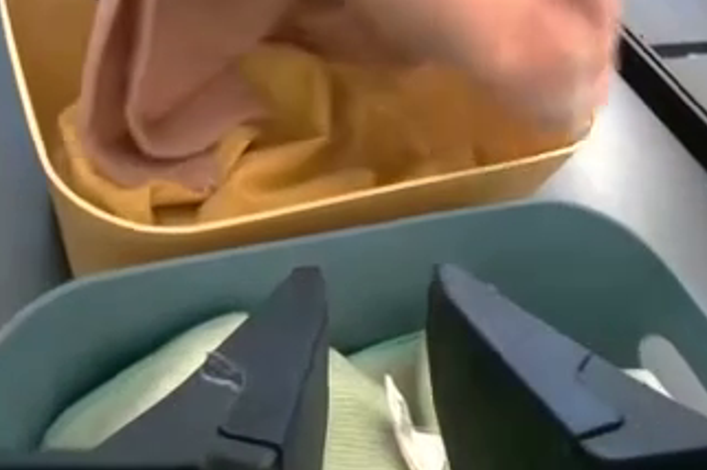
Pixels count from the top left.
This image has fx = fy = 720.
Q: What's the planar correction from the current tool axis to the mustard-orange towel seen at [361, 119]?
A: Go 7 millimetres right and 42 millimetres down.
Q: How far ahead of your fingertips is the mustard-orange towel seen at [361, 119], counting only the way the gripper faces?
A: The mustard-orange towel seen at [361, 119]: 260 millimetres.
